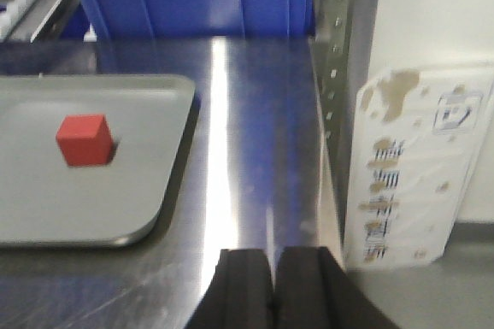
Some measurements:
Which object lies further away from the lens, the red block or the stained paper label?
a. the stained paper label b. the red block
-> a
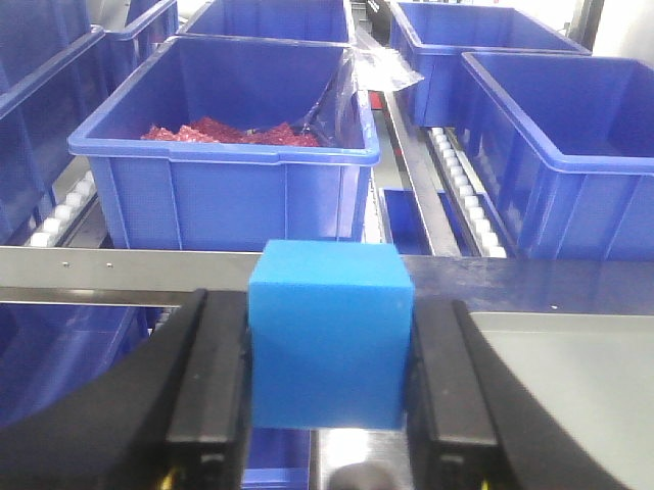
Which object lies further away from the lens, the shelf rail or the blue block?
a. the blue block b. the shelf rail
-> b
